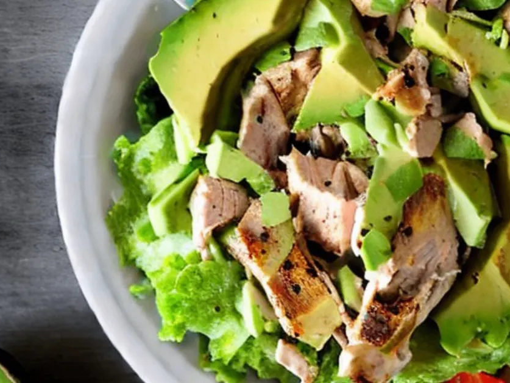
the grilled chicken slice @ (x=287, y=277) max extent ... 5.5 cm
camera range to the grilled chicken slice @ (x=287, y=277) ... 51.1 cm
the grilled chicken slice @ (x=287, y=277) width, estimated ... 2.0 cm
